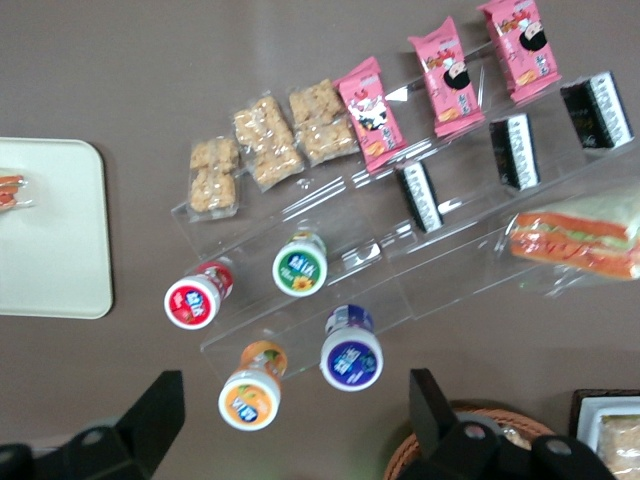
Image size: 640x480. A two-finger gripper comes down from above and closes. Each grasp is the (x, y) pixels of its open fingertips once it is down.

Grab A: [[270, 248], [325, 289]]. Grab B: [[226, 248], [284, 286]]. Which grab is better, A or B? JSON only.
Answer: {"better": "A", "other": "finger_hits_object"}

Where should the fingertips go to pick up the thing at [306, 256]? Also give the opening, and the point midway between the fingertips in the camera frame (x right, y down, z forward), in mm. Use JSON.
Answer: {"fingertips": [[270, 250], [334, 276]], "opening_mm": 75, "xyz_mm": [-24, 25, 422]}

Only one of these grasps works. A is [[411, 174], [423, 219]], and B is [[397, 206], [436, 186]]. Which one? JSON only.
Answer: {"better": "B", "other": "too_narrow"}

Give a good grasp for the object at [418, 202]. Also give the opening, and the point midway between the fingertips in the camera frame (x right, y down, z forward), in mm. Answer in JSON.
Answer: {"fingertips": [[395, 205], [439, 188]], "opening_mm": 52, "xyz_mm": [103, -48, 428]}

